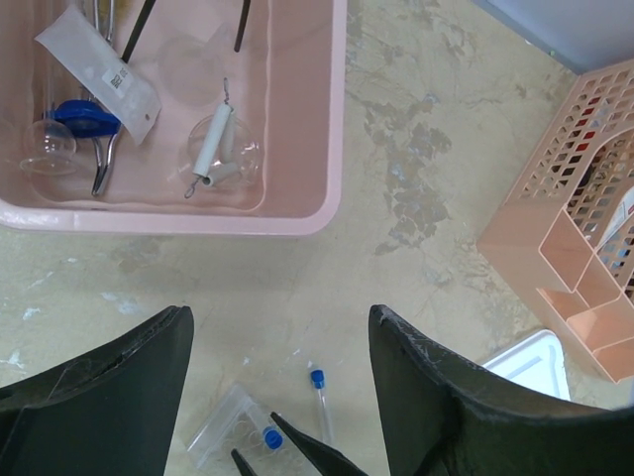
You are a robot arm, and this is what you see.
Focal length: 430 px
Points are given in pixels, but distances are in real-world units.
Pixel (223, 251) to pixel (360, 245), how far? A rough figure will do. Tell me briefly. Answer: As the crow flies, pixel (223, 251) to pixel (360, 245) is 15 centimetres.
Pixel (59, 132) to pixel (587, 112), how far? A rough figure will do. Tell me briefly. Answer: As the crow flies, pixel (59, 132) to pixel (587, 112) is 62 centimetres.
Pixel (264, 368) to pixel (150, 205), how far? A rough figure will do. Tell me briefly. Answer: As the crow flies, pixel (264, 368) to pixel (150, 205) is 19 centimetres.
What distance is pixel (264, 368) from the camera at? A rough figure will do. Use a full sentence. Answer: From the viewpoint of this photo, pixel (264, 368) is 42 centimetres away.
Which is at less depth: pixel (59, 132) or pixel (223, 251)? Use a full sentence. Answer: Checking pixel (59, 132) against pixel (223, 251), the one with less depth is pixel (59, 132).
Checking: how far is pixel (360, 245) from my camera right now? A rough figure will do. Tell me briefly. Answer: The picture puts pixel (360, 245) at a depth of 47 centimetres.
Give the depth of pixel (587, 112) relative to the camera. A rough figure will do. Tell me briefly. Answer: The camera sees pixel (587, 112) at a depth of 58 centimetres.
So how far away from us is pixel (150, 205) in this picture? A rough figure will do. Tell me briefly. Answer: Measured from the camera, pixel (150, 205) is 37 centimetres away.
